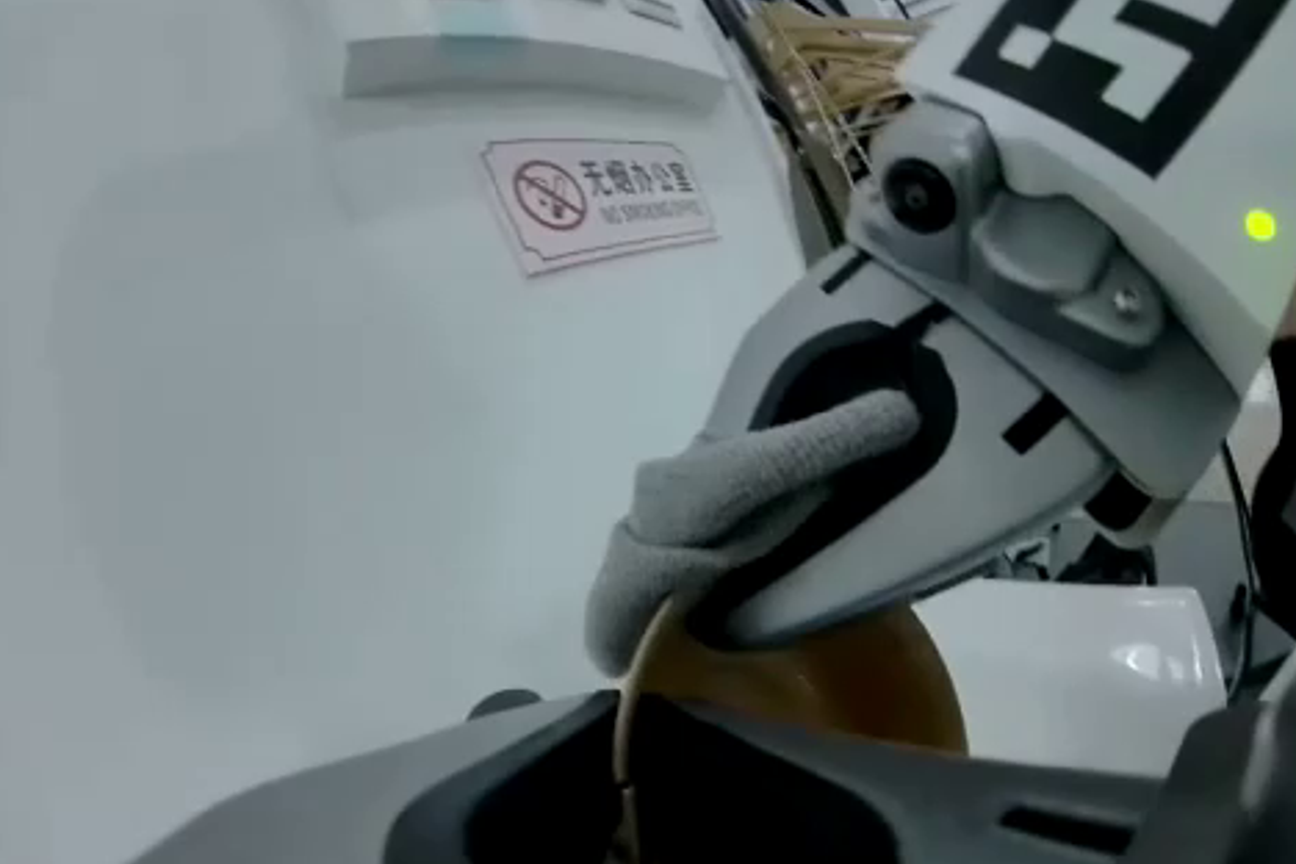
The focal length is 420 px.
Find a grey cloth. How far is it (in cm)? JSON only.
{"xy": [718, 502], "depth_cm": 8.6}
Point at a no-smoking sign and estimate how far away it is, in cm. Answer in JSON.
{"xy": [577, 203], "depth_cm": 30.5}
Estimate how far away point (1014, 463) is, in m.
0.065
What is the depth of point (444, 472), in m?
0.247
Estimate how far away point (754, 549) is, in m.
0.092
